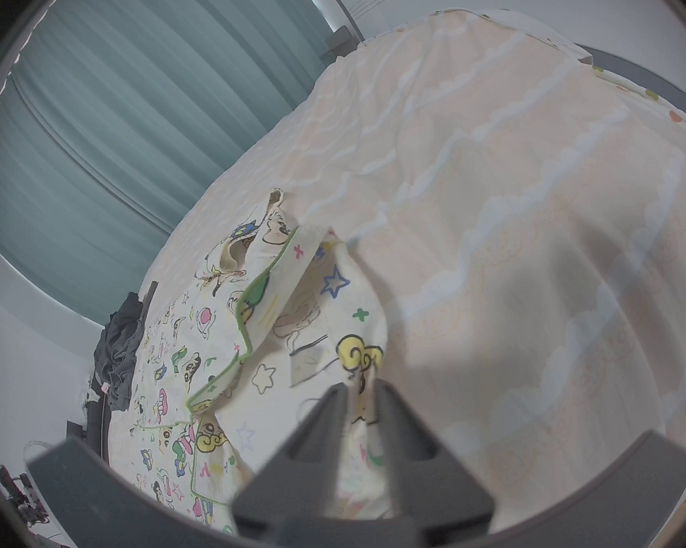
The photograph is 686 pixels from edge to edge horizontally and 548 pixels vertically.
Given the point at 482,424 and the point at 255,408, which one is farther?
the point at 255,408

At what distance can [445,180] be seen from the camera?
0.132 m

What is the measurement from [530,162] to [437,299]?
110mm

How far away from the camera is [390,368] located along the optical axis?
0.342 ft

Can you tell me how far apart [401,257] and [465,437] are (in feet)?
0.356

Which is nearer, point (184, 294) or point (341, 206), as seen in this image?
point (341, 206)

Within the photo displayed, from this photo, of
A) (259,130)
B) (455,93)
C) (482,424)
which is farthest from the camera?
(259,130)

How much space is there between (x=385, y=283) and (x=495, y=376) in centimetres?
8.4

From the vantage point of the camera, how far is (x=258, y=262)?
0.172 meters

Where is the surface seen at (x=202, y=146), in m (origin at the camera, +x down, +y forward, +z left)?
(-0.810, 1.060, 0.909)

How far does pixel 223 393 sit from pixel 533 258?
9.03 inches

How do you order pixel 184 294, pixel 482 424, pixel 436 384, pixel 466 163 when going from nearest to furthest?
pixel 482 424, pixel 436 384, pixel 466 163, pixel 184 294

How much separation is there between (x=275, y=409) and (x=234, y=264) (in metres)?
0.184

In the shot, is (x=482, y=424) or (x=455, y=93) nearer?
(x=482, y=424)

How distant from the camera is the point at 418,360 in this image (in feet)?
0.327

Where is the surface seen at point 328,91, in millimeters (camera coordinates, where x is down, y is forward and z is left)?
(-427, 392, 40)

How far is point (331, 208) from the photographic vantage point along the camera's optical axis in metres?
0.209

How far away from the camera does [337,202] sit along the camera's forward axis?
0.682 feet

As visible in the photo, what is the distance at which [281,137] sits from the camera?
1.926ft

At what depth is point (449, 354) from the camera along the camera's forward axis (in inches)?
3.59

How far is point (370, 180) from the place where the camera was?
19.4 cm

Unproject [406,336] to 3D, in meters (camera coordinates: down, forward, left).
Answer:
(0.035, 0.110, -0.035)

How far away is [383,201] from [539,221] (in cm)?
11.8
